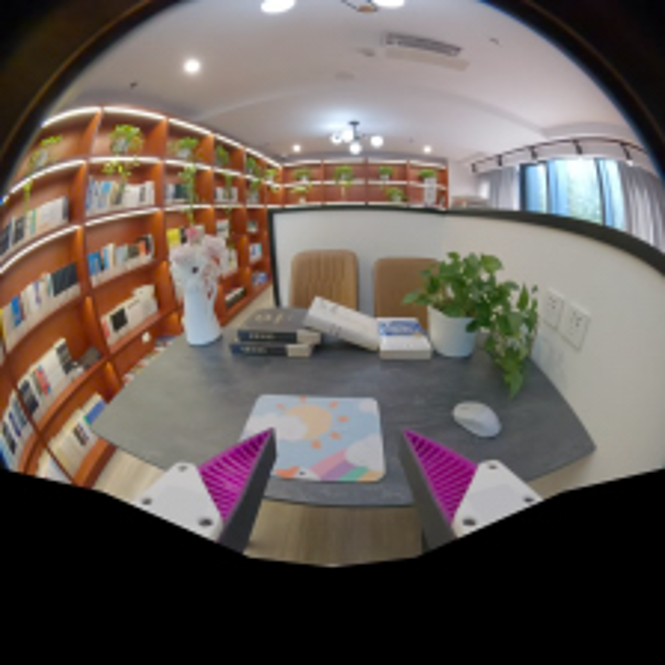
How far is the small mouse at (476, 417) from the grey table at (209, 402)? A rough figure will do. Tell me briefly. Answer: Roughly 55 centimetres.
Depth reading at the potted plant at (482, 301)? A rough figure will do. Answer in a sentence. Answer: It's roughly 53 centimetres from the lens.
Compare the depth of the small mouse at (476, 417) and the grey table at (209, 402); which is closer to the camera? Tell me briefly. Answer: The small mouse.
